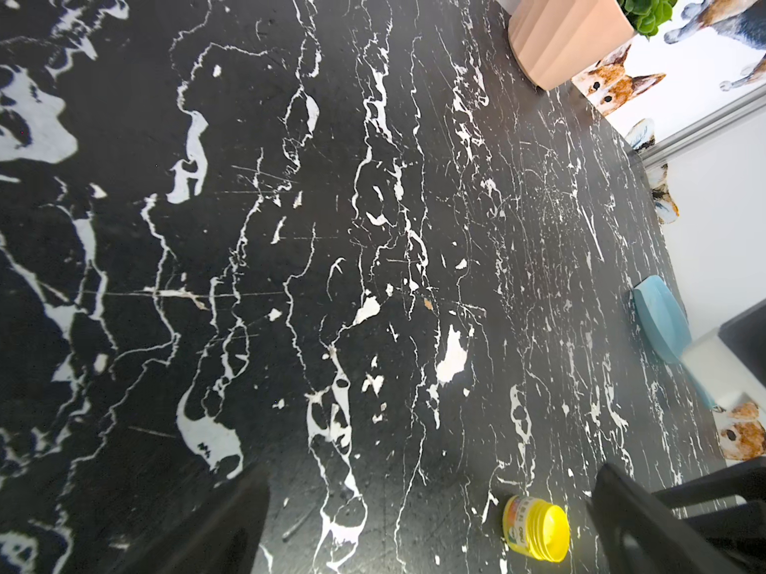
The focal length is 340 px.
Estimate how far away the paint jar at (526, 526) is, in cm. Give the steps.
True span: about 4.3 cm
Edges: (502, 521), (570, 536)
Span in the image = sqrt((570 - 502)^2 + (536 - 521)^2) = 70 px
Depth = focal length * true span / span in the image = 340 * 4.3 / 70 = 20.9 cm
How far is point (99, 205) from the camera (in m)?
0.140
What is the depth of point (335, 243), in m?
0.207
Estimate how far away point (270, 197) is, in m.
0.188
